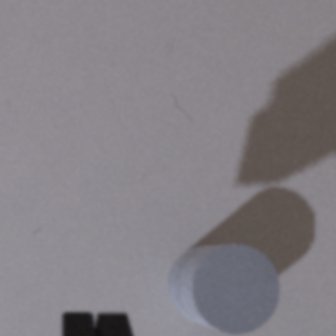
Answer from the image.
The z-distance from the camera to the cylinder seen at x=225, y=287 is 20.4 cm.
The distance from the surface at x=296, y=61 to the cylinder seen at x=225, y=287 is 11.4 cm.
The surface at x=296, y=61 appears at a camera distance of 26.4 cm.
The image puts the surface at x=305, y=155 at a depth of 25.8 cm.
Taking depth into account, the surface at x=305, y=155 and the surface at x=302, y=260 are 4.6 cm apart.
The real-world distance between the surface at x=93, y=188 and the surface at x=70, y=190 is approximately 1.0 cm.
